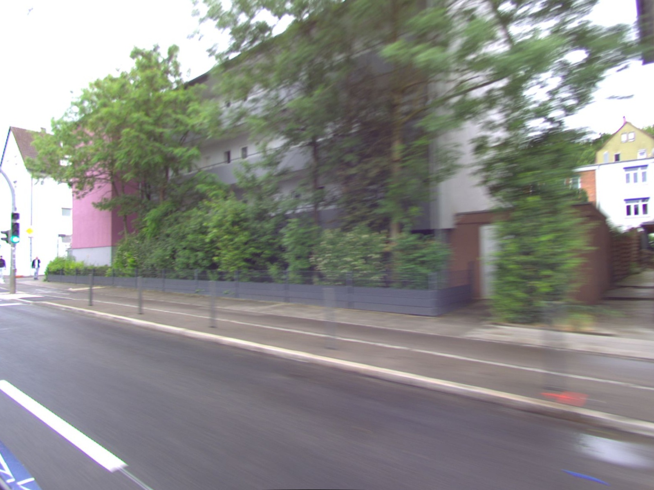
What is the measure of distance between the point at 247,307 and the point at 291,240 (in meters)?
3.08

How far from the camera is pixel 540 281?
27.7ft

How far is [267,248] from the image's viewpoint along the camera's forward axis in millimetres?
14694

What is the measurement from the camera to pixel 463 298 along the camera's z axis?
1104 cm

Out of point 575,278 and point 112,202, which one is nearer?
point 575,278

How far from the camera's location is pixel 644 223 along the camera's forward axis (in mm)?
20852

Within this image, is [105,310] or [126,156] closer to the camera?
[105,310]

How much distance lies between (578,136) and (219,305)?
34.9 ft

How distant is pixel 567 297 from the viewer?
8.24 meters

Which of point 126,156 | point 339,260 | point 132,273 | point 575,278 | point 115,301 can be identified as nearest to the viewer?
point 575,278

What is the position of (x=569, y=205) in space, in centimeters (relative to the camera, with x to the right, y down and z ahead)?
(472, -75, 809)

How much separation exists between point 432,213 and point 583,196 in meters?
4.75

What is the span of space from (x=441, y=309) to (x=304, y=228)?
545cm

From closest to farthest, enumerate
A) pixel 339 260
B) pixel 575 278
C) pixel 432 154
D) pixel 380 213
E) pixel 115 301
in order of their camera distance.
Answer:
pixel 575 278
pixel 380 213
pixel 339 260
pixel 432 154
pixel 115 301

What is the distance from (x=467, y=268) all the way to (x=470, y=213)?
161 cm

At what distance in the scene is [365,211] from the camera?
11.4m

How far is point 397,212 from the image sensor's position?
37.0 feet

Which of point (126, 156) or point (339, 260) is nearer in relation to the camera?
point (339, 260)

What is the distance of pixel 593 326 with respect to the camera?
7.94 meters

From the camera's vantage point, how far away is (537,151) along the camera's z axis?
29.4 ft

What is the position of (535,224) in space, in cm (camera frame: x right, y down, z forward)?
(425, -40, 845)

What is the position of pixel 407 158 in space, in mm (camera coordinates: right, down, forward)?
(2391, -2504, 12207)

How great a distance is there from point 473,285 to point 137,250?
620 inches
